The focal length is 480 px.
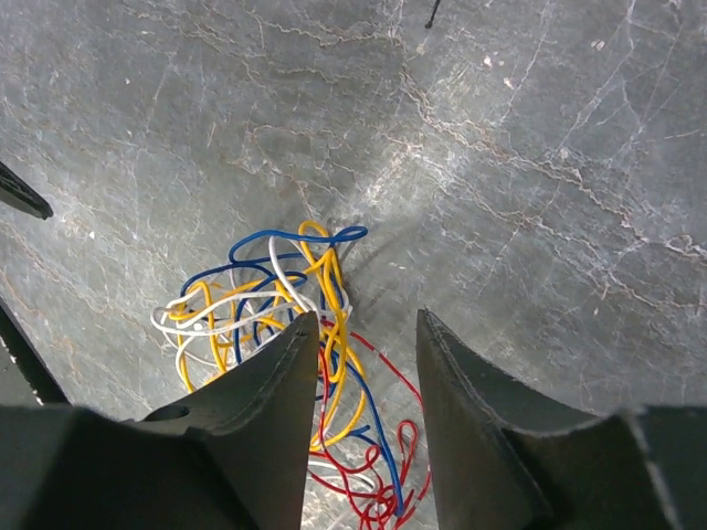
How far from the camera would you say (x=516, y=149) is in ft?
0.534

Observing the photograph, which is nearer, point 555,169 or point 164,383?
point 555,169

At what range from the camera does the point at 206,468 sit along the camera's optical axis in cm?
5.1

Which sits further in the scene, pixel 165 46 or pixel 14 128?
pixel 14 128

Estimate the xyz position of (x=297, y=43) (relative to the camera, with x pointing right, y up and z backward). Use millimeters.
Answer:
(-23, 92, -199)

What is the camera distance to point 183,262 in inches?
10.15

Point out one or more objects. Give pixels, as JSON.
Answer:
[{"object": "cables", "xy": [270, 298]}]

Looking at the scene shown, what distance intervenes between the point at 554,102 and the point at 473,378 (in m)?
0.108

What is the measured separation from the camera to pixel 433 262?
0.610 ft

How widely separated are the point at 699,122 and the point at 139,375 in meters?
0.304

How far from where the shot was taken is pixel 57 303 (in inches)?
12.97

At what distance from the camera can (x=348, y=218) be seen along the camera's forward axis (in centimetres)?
20.2

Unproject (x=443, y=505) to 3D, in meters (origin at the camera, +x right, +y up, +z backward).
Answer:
(0.019, -0.050, -0.099)

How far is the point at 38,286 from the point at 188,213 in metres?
0.166

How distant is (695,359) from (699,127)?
0.235 feet

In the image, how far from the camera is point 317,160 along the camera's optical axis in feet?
0.670

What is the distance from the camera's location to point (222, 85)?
224 millimetres

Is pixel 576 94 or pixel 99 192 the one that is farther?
pixel 99 192
